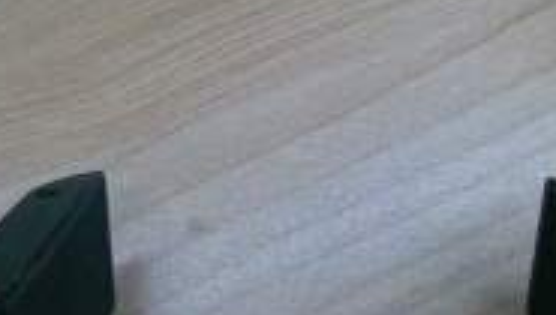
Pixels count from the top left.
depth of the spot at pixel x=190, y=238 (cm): 11.3
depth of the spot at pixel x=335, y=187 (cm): 11.9
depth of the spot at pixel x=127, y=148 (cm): 12.1
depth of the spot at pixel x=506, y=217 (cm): 11.6
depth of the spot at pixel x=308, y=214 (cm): 11.5
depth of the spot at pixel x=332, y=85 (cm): 13.0
